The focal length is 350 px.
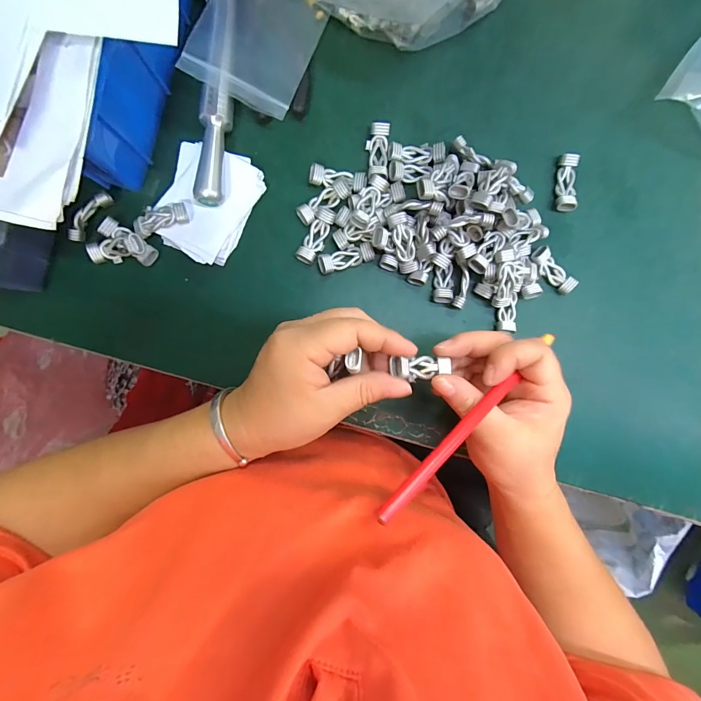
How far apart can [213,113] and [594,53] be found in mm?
317

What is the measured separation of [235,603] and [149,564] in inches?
1.59

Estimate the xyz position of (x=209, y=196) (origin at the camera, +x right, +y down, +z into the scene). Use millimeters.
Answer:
(-105, -114, 260)

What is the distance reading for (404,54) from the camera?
0.278m

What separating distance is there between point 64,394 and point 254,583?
70.3 cm

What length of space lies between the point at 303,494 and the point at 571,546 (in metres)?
0.192

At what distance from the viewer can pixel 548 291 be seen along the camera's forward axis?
0.296 meters

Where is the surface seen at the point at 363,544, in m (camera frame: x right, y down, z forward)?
(0.007, 0.108, 0.195)

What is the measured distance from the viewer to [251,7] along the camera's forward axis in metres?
0.266

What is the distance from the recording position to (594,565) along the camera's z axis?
24.7 cm

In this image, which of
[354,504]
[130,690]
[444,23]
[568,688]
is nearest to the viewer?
[130,690]

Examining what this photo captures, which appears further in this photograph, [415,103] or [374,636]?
[415,103]

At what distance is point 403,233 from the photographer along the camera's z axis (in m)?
0.271

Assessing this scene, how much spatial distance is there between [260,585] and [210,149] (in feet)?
0.927

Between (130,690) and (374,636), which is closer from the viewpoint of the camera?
(130,690)

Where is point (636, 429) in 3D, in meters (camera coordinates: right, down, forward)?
(0.251, 0.070, 0.307)

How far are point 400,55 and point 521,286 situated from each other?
209 millimetres

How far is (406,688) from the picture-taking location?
0.138m

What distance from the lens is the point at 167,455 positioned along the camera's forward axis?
209 mm

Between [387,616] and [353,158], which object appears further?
[353,158]

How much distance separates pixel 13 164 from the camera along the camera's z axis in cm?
18.5

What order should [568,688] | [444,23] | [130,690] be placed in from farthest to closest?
[444,23]
[568,688]
[130,690]

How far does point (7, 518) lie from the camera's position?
0.199m
